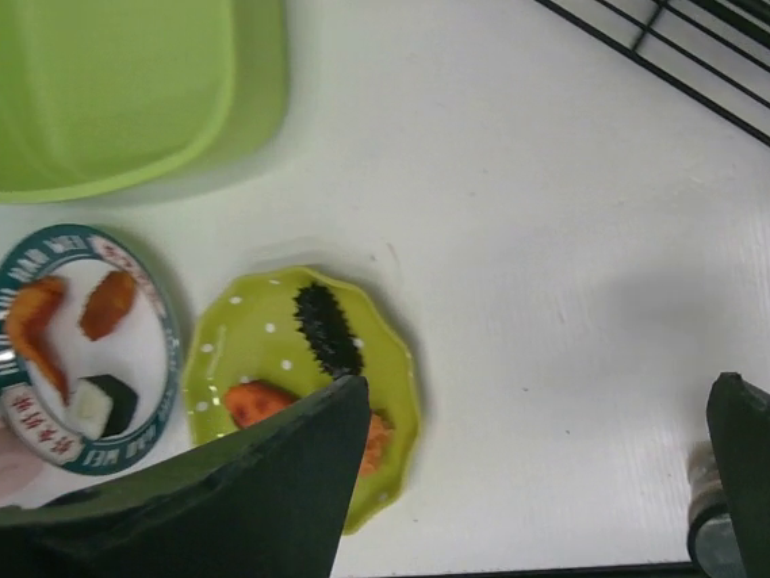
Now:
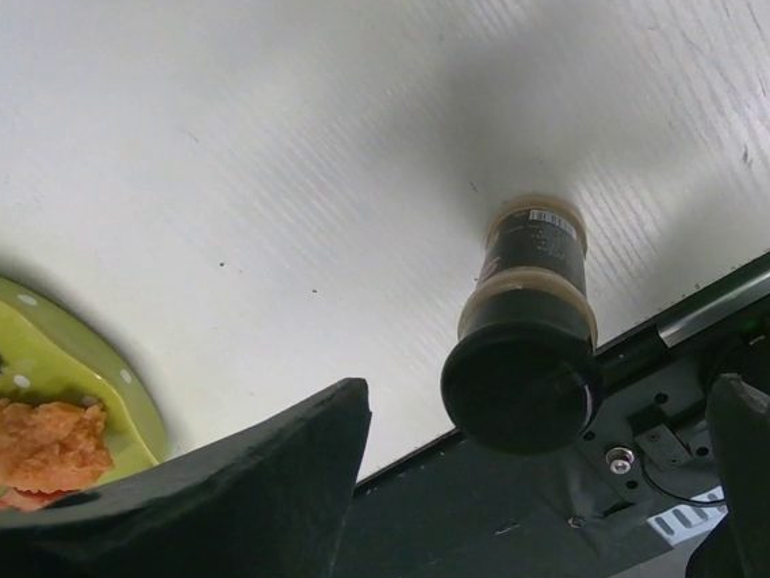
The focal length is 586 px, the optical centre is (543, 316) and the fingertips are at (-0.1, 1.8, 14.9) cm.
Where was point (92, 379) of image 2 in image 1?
[409, 411]
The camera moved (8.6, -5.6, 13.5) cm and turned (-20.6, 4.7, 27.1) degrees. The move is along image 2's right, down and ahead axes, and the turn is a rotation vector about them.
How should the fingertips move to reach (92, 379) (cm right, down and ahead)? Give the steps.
In image 1: (409, 411)
Lens distortion: small
With the camera's turn undone = (409, 411) rotated by (20.6, -4.7, -27.1) degrees = (370, 269)
Disparity in x = 370 − 92 = 278 px
Pixels from centre = 370 − 543 = -173 px
Depth = (focal length × move right − pixels from centre × move ahead) ÷ disparity = (586 × 8.6 − (-173) × 13.5) ÷ 278 = (5039.6 − (-2335.5)) ÷ 278 = 7375.1 ÷ 278 = 26.5 cm
Right of the camera ≈ -20.7 cm
Down from the camera ≈ 2.9 cm
Offset = (right, down, depth) − fingertips = (-20.7, 2.9, 26.5) − (-0.1, 1.8, 14.9) = (-20.6, 1.1, 11.6) cm
Is that point where the fingertips would close? no
